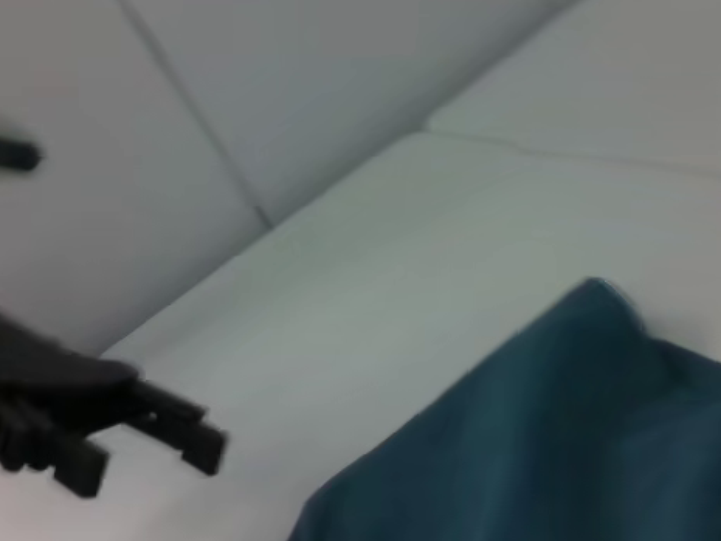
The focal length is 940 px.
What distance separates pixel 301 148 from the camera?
939 millimetres

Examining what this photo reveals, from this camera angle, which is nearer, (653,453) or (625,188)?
(653,453)

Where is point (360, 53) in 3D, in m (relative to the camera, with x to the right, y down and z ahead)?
(0.000, -0.219, 0.938)

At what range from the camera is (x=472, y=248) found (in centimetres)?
66.4

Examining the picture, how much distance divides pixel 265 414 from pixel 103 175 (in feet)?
1.158

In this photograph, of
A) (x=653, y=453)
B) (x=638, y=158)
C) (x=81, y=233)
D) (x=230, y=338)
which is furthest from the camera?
(x=81, y=233)

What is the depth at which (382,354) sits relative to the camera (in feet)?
2.002

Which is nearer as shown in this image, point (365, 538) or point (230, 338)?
point (365, 538)

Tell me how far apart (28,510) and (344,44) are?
0.521 meters

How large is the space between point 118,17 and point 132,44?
0.085 feet

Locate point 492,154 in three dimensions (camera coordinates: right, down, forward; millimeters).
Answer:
(109, -96, 777)

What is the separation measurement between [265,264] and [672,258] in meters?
0.390

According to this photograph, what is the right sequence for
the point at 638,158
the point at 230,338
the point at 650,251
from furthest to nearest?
1. the point at 230,338
2. the point at 638,158
3. the point at 650,251

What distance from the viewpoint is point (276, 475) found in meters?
0.560

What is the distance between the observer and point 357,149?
965 mm

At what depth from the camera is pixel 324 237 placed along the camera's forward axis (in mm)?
809

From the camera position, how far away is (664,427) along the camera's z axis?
0.439 m

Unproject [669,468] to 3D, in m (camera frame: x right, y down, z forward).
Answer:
(0.133, 0.086, 0.419)

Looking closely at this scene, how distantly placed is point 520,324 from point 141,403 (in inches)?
8.99

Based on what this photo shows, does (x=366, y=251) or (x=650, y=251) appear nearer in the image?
(x=650, y=251)

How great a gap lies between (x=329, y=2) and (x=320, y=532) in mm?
579

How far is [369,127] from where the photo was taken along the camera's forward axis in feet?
3.161

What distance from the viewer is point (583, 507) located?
1.393 feet
